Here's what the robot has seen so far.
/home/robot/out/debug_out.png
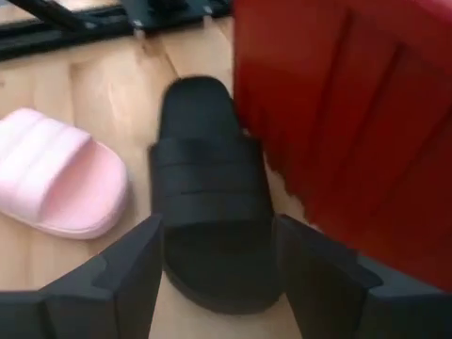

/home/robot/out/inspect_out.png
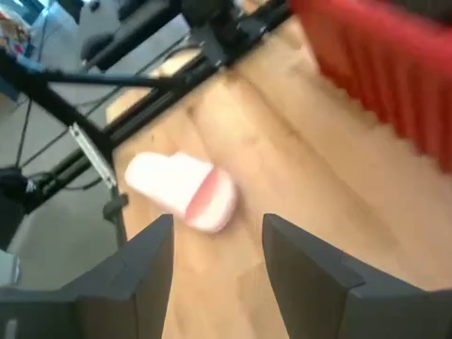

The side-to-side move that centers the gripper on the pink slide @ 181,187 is 0.03 m left.
